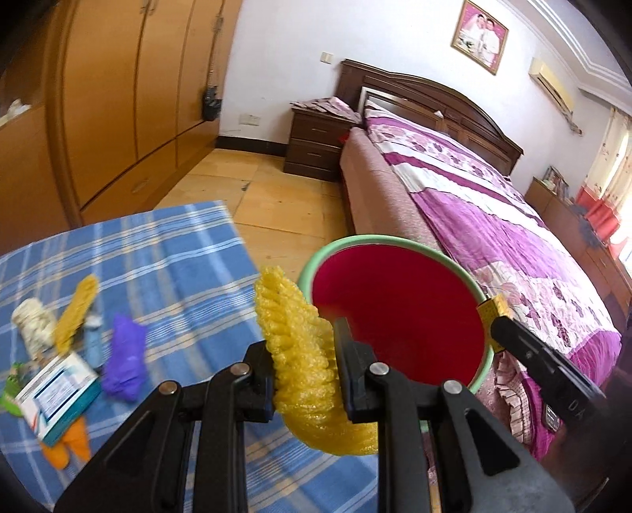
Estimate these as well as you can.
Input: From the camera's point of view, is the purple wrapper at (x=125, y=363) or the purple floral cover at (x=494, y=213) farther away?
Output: the purple floral cover
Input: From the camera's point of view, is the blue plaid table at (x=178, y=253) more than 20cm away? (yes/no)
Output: yes
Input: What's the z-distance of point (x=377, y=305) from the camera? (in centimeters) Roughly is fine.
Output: approximately 38cm
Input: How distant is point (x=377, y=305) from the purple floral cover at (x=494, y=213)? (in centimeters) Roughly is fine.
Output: approximately 94cm
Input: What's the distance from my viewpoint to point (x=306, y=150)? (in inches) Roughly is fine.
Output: approximately 64in
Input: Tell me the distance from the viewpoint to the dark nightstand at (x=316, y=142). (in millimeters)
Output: approximately 1594mm
